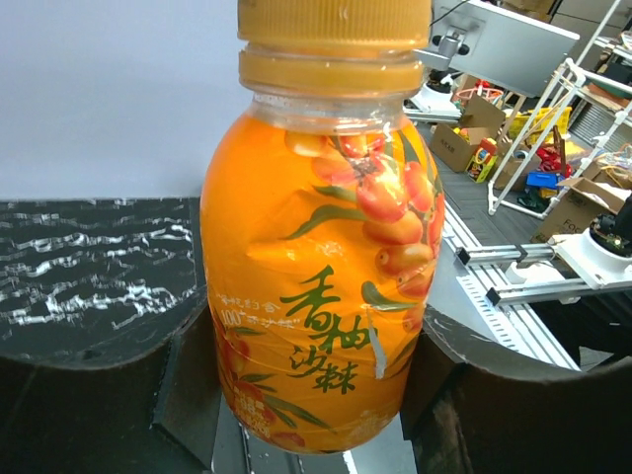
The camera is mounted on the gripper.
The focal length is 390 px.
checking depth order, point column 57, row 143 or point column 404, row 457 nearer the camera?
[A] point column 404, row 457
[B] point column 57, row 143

A

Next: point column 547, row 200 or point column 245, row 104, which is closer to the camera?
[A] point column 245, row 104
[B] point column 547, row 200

A

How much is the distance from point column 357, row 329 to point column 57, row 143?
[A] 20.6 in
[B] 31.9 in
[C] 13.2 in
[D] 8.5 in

B

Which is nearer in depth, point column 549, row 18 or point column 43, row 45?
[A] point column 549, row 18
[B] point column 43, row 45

B

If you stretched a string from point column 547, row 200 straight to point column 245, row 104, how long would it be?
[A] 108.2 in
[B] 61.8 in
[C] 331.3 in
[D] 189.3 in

A

